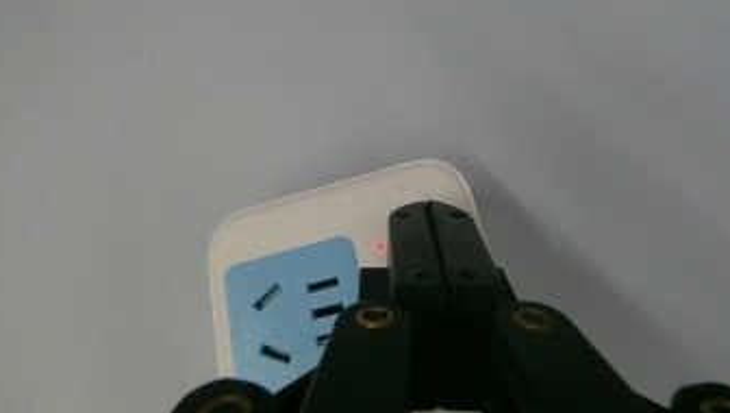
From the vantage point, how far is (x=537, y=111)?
14.5 centimetres

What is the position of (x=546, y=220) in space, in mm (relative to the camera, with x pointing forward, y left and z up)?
(136, -53, -4)

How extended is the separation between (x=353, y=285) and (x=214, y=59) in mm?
114

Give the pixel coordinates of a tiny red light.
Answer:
(381, 246)

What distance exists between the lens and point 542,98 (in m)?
0.146

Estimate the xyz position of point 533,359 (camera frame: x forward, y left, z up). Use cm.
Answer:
(6.1, -2.2, -2.0)

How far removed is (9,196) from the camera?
0.182 m

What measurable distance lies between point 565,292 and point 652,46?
0.082 metres

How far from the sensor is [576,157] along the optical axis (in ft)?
0.455

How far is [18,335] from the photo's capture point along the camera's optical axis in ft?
0.537

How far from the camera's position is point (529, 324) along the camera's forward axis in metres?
0.068

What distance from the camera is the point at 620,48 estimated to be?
0.476ft

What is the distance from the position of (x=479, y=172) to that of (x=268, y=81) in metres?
0.082

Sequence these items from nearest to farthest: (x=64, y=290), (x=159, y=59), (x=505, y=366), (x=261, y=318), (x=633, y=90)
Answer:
(x=505, y=366) < (x=261, y=318) < (x=633, y=90) < (x=64, y=290) < (x=159, y=59)

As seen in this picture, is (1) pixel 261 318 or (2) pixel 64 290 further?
(2) pixel 64 290

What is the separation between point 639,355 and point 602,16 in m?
0.104

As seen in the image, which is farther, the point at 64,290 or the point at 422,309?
the point at 64,290

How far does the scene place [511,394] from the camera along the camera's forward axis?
6.3 centimetres
